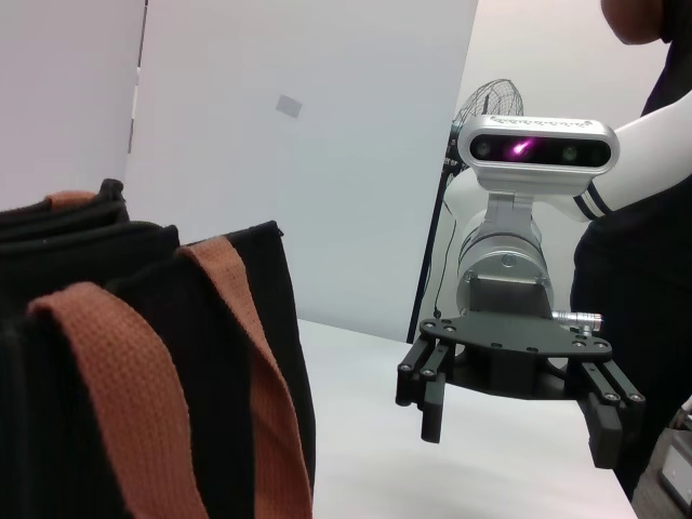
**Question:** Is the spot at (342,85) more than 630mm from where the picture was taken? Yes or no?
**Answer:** Yes.

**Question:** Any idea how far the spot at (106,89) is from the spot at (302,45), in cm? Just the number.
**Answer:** 23.8

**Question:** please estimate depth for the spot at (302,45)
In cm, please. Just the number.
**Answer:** 80.3

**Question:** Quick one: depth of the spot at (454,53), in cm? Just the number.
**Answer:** 77.7

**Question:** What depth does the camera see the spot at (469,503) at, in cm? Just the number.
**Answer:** 48.1

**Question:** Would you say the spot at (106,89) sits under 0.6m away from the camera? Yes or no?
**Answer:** No.

